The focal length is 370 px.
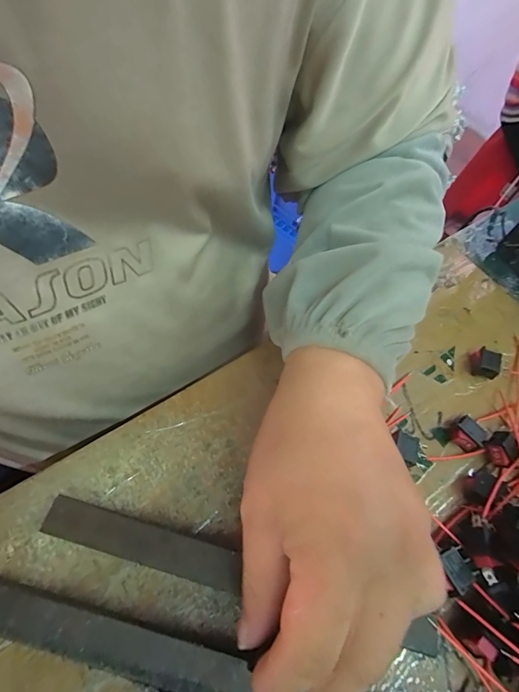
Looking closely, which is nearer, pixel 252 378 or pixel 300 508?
pixel 300 508

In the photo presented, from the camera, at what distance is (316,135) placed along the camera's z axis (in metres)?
0.231

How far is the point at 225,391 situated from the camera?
26.9cm

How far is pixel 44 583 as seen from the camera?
0.202 m

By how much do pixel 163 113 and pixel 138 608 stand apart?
0.813 feet

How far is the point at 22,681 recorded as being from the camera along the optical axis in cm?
18.2

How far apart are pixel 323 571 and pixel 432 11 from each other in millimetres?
284

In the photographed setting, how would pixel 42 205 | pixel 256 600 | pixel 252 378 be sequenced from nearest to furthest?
pixel 256 600 < pixel 42 205 < pixel 252 378

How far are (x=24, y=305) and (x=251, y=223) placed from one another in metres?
0.146

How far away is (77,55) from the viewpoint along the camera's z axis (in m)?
0.143

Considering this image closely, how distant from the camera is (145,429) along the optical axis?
0.249 metres

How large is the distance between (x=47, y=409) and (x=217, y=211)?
0.544 ft

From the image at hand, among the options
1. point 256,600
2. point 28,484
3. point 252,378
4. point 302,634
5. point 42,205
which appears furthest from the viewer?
point 252,378

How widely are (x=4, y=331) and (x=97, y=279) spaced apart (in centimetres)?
5.8

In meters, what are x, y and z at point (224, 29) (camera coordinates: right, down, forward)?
(-0.014, -0.130, 0.154)

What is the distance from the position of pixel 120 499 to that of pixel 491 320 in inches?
12.84

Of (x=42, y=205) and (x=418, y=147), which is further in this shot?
(x=418, y=147)

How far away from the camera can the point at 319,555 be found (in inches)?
5.16

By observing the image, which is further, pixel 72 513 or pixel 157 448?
pixel 157 448

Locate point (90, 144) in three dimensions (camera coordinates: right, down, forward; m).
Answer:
(-0.076, -0.091, 0.169)

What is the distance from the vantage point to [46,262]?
0.678 feet

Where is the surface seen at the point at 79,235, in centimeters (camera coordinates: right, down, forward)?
(-10.0, -6.2, 20.8)

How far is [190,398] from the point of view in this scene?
0.263 meters
